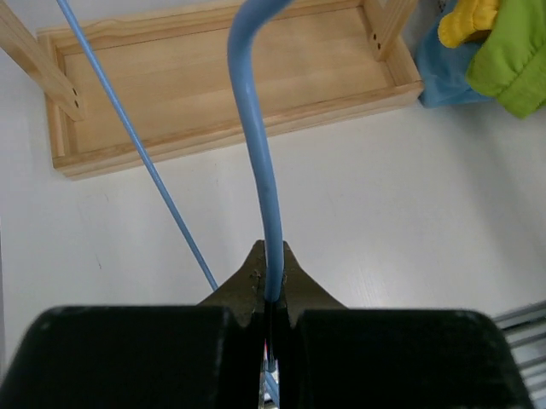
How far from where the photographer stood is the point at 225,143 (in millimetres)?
518

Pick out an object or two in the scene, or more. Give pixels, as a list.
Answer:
- thin blue hanger (256,153)

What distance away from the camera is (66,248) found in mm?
465

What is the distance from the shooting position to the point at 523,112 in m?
0.462

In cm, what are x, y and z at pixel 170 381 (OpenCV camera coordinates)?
(-0.9, 1.6, 3.0)

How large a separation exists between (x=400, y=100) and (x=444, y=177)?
145 mm

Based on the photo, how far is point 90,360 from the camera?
0.031 m

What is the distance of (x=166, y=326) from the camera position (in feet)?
0.108

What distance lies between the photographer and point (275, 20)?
0.587m

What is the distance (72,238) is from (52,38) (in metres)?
0.311

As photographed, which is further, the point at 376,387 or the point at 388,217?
the point at 388,217

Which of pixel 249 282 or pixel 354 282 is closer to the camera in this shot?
pixel 249 282

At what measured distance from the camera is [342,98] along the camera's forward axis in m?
0.514

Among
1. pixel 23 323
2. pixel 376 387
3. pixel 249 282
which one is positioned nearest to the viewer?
pixel 376 387

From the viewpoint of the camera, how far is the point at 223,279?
0.476 metres

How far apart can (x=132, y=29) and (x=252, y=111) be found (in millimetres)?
575

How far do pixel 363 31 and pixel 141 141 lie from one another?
43.4cm

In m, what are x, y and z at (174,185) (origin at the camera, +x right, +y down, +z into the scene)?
(-0.153, -0.033, 0.501)
